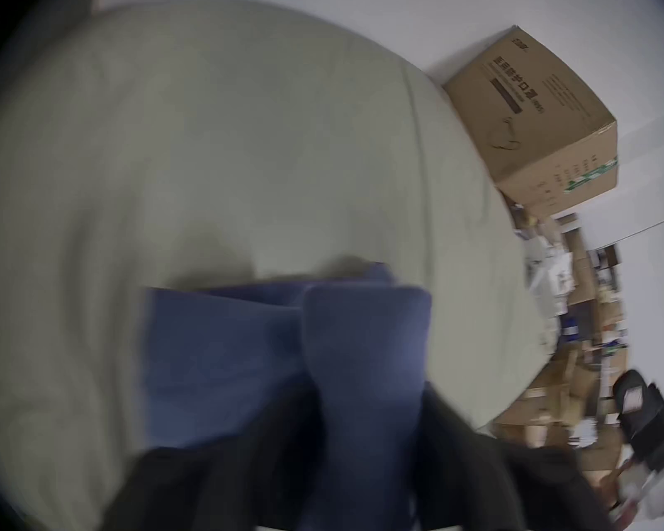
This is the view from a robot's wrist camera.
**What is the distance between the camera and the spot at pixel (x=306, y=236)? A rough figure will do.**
Approximately 9 inches.

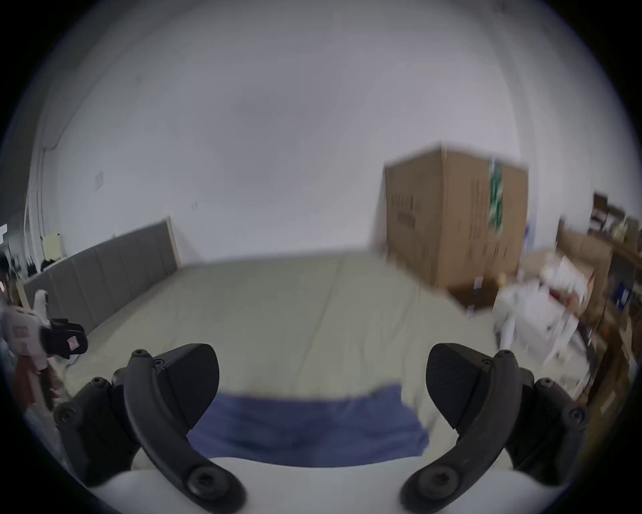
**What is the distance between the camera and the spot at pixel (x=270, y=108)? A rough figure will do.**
Approximately 35 inches.

